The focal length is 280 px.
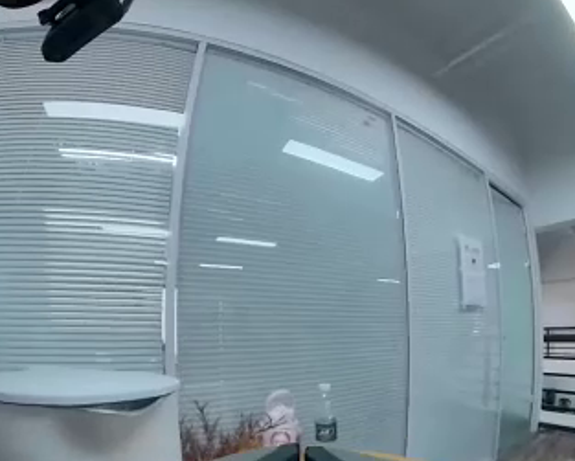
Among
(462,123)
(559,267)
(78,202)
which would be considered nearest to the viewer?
(78,202)

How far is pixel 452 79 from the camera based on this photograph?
214.3cm

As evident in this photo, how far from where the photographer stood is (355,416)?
956mm

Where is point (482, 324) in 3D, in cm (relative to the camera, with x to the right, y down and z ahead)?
(127.0, 54.6, 148.7)

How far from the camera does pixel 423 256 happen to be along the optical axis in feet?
4.495

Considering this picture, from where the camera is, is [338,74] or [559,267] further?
[559,267]

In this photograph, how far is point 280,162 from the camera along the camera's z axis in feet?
3.799

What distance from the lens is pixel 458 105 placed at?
6.722 ft

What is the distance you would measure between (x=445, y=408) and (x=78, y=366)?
5.632 ft

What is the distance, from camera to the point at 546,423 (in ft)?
5.427

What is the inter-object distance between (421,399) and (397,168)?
1.226m

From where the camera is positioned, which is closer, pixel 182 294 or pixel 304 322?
pixel 182 294

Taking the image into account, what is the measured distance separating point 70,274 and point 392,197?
54.53 inches

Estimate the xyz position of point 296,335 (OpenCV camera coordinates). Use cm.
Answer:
(3.2, 38.1, 96.4)

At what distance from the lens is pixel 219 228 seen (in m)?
0.973

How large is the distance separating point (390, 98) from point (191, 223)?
140.7 cm

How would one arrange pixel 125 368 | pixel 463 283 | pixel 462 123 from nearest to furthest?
pixel 125 368 < pixel 463 283 < pixel 462 123

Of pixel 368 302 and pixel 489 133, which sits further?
pixel 489 133

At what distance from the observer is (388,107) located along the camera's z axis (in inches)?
61.42

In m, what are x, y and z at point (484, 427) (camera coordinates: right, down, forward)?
(1.345, 1.245, 1.289)

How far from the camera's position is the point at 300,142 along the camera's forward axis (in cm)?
123.3

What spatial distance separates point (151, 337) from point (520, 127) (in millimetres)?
3673

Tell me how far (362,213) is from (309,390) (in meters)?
0.803
